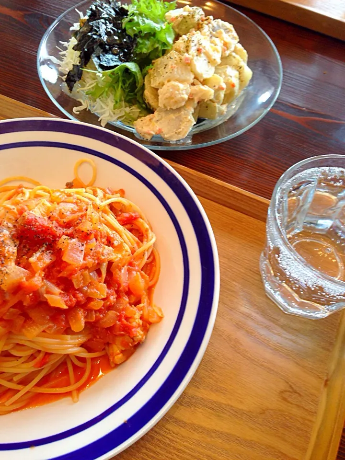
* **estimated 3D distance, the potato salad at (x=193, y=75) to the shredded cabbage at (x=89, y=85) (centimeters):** 8.7
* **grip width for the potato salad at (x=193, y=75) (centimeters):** 6.7
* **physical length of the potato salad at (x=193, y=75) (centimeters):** 11.0
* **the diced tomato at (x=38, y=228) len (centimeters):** 2.7
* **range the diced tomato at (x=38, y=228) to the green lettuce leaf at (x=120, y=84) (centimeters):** 16.0
